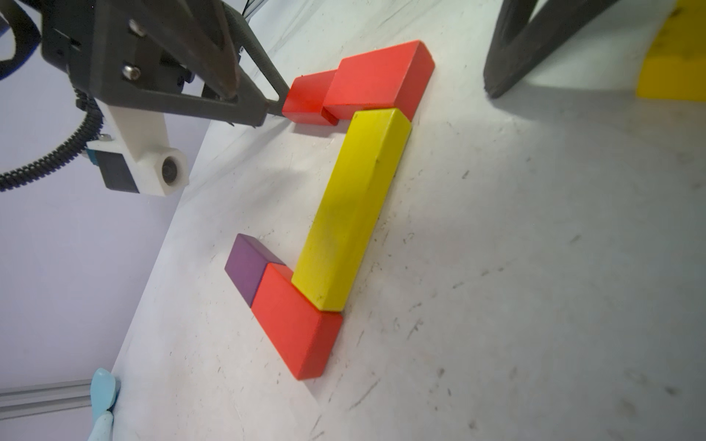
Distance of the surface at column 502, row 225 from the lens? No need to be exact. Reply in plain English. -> It's roughly 81 mm from the lens.
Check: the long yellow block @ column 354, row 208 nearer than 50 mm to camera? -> no
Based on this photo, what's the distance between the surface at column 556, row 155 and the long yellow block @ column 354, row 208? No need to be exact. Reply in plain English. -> Close to 72 mm.
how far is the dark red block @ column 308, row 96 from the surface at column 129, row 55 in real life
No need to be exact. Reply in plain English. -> They're about 92 mm apart.
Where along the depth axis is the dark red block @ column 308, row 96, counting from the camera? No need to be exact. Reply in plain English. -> Roughly 170 mm.
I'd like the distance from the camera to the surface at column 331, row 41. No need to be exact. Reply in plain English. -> It's about 204 mm away.
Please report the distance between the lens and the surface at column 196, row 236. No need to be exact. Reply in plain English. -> The surface at column 196, row 236 sits about 316 mm away.
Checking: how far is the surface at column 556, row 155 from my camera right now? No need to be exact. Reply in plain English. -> Looks like 76 mm.
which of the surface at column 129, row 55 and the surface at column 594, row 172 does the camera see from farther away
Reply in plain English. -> The surface at column 129, row 55, by depth.
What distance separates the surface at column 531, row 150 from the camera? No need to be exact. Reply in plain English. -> It's about 81 mm away.
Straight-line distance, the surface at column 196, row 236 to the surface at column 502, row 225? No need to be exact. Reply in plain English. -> roughly 347 mm
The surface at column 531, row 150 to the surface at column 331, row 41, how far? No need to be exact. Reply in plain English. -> Straight line: 188 mm.
